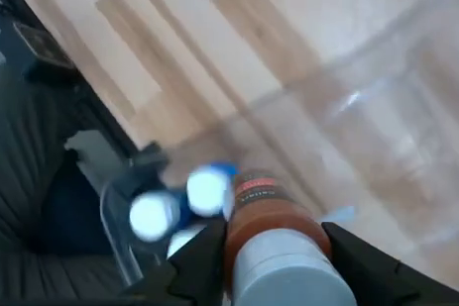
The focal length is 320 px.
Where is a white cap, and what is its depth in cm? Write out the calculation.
Position in the image: (294, 305)
Edge pixels: (233, 292), (351, 292)
Span in the image = 351 - 233 = 118 px
Actual span ≈ 2.4 cm
Distance = focal length * actual span / span in the image = 320 * 2.4 / 118 = 6.5 cm
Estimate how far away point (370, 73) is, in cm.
27.1
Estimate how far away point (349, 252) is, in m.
0.08
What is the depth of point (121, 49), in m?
0.31
